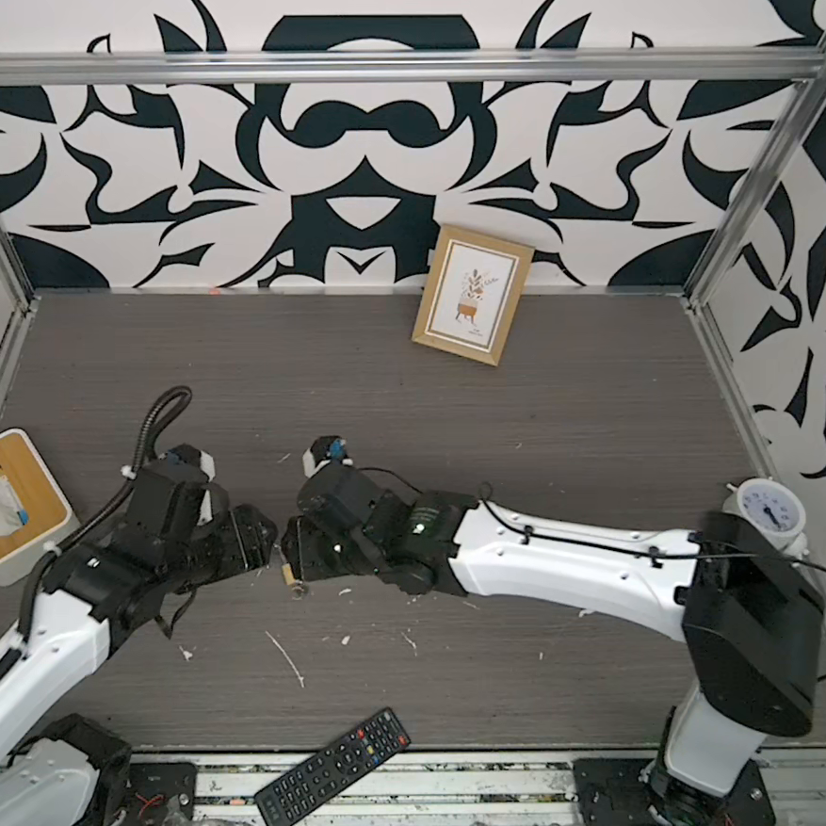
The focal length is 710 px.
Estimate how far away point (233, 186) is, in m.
1.135
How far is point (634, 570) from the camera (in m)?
0.493
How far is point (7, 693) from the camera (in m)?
0.481
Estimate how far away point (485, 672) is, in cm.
84.7
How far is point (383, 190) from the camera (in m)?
1.145
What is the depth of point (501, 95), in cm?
101.1
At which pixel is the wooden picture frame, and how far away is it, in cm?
(469, 284), 111.8 cm
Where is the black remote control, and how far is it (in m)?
(295, 797), 0.740 m
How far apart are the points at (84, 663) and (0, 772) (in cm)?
13.0
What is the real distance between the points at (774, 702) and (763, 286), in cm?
85.4
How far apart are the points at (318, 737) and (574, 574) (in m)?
0.423
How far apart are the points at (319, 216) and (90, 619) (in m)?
0.786
